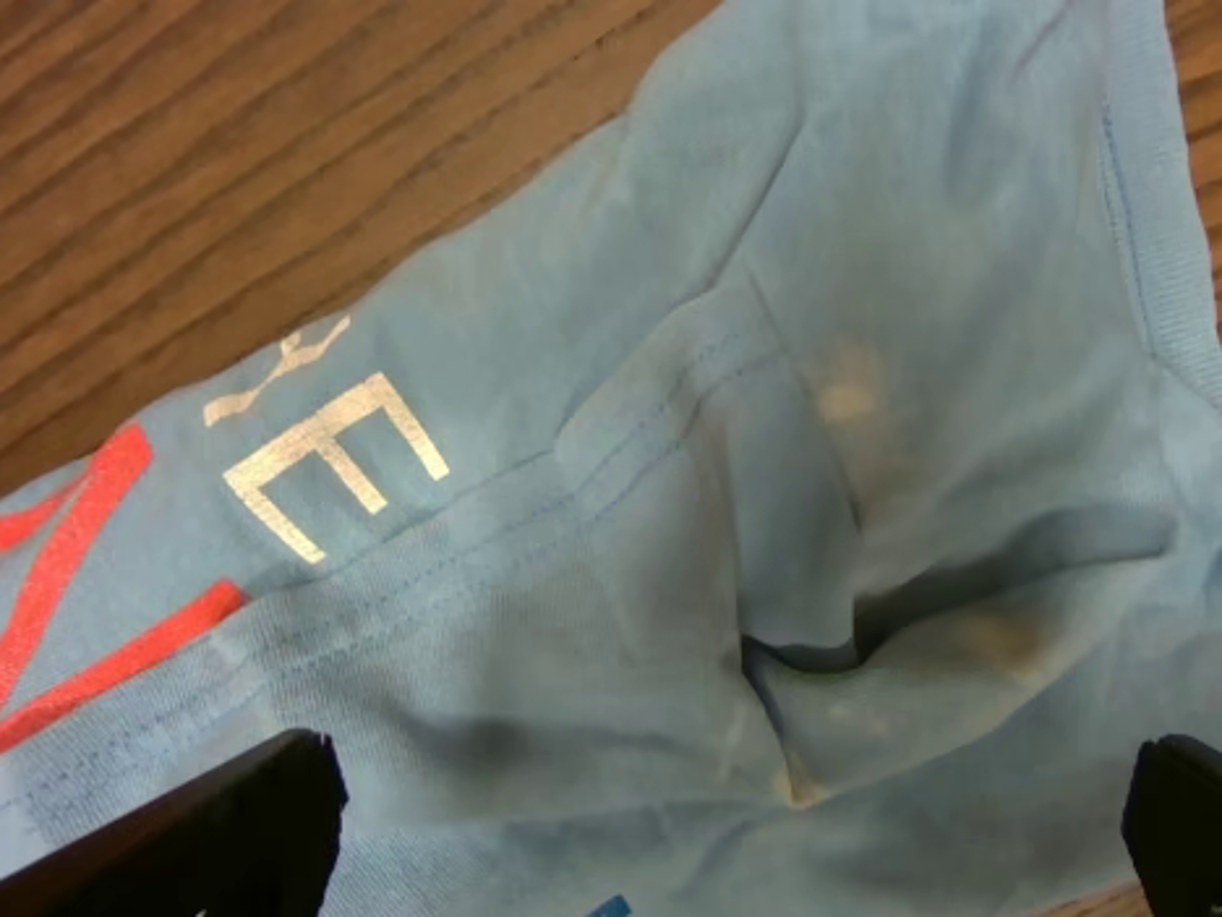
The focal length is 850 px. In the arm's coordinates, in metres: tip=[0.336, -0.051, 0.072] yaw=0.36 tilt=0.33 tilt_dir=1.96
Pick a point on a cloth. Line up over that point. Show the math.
Cloth: pixel (737, 534)
Going straight down, the gripper lands at: (737, 623)
Error right in the picture ≈ 0.000 m
Error up in the picture ≈ 0.016 m
Picture right, in the arm's axes = (cos(yaw), sin(yaw)) = (cos(0.36), sin(0.36)) = (0.936, 0.352)
Picture up, in the arm's axes = (-sin(yaw), cos(yaw)) = (-0.352, 0.936)
Move = error right × picture right + error up × picture up = 0.000 × (0.936, 0.352) + 0.016 × (-0.352, 0.936) = (-0.006, 0.015) m
New position = tip + move = (0.336, -0.051) + (-0.006, 0.015) = (0.330, -0.036) m
Distance to move = √((-0.006)² + 0.015²) = 0.016 m
Lined up before the move (within 0.02 m)? 0.016 < 0.02, so yes
